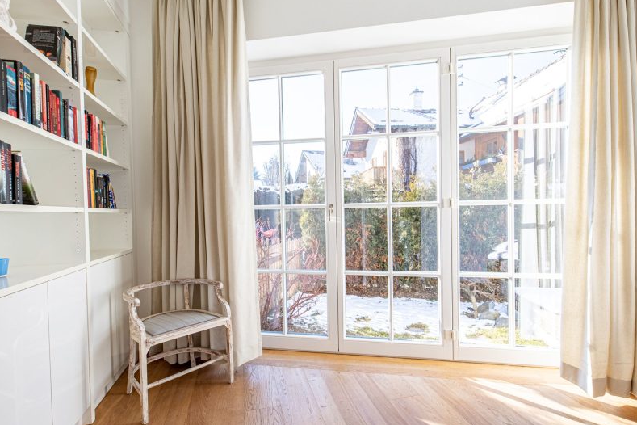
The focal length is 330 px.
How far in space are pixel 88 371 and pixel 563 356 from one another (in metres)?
2.57

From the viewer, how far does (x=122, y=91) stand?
224cm

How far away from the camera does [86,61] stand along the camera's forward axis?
203cm

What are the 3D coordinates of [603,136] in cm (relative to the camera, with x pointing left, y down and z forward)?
(-150, -40, 171)

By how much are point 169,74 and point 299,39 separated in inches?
34.1

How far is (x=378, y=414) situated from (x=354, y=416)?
4.9 inches

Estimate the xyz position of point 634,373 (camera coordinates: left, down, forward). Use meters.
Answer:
(-1.69, 0.86, 1.71)

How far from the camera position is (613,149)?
173 cm

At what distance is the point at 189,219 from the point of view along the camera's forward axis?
6.88ft

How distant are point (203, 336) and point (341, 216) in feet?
4.00

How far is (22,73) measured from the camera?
4.41ft

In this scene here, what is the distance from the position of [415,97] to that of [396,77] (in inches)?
7.6

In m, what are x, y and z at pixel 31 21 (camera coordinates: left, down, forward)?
(1.49, -0.99, 1.73)

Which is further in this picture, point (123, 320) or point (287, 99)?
point (287, 99)

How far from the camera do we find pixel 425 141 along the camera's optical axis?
7.33 ft

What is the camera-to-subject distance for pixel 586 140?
1767 mm

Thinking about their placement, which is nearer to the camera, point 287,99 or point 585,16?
point 585,16

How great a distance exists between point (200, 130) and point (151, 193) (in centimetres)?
58

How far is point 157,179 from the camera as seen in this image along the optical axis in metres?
2.13

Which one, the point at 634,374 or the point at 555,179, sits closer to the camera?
the point at 634,374

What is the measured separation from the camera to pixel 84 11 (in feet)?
6.85
